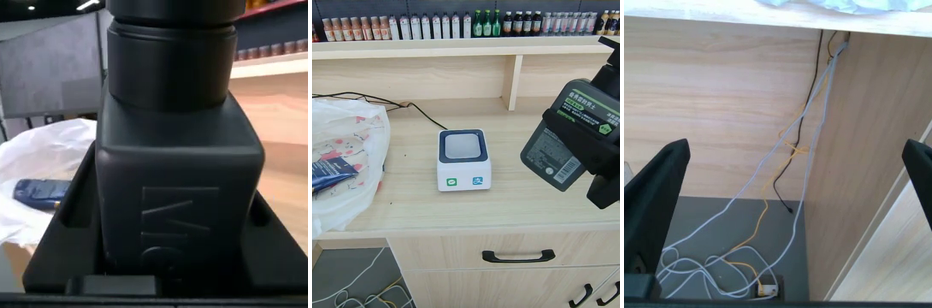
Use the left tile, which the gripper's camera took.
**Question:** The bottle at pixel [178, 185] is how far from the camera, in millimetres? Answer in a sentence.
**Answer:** Looking through the camera, the bottle at pixel [178, 185] is about 62 mm away.

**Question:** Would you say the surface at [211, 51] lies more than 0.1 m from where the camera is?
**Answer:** no

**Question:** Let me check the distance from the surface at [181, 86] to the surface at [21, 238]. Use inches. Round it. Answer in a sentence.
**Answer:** The Euclidean distance from the surface at [181, 86] to the surface at [21, 238] measures 14 in.

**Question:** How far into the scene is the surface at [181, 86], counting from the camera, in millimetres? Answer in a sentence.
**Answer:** The range from the camera to the surface at [181, 86] is 66 mm.

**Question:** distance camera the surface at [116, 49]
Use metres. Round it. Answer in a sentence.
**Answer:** The surface at [116, 49] lies at roughly 0.07 m from the camera.

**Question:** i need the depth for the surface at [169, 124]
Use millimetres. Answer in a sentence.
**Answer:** The distance from the camera to the surface at [169, 124] is 67 mm.

